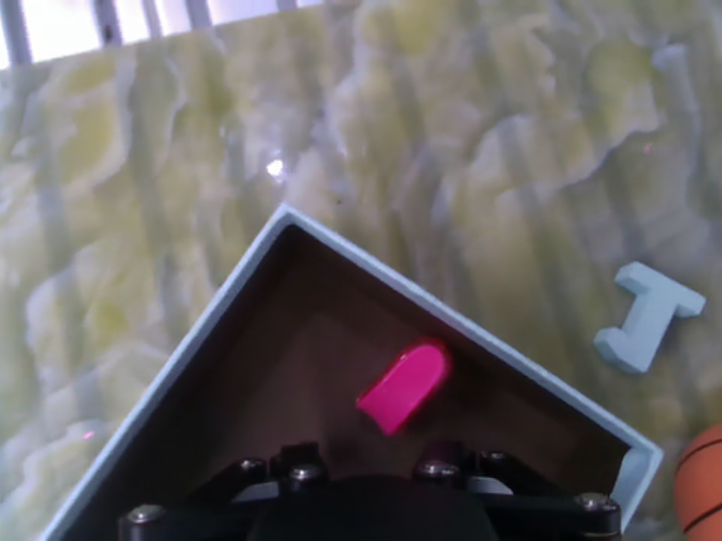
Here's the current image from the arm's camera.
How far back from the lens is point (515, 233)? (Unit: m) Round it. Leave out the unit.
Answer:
0.30
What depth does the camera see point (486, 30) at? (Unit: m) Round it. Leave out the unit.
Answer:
0.31
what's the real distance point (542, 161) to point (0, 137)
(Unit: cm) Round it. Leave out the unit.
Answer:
23
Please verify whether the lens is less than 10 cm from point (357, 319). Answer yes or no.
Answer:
no
